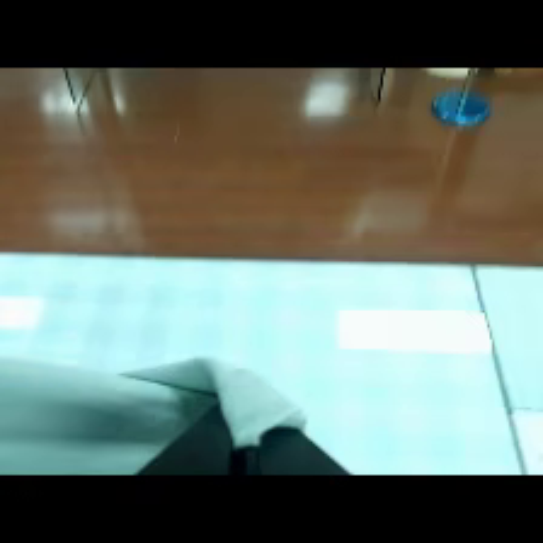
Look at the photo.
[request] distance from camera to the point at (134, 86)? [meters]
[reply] around 1.164m
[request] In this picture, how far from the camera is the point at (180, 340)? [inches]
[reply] around 30.7in
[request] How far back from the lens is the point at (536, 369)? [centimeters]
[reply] around 71.7cm
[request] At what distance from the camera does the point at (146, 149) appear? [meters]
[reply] around 1.027m
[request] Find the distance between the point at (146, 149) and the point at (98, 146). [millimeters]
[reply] around 93mm
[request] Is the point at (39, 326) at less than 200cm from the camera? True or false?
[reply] true
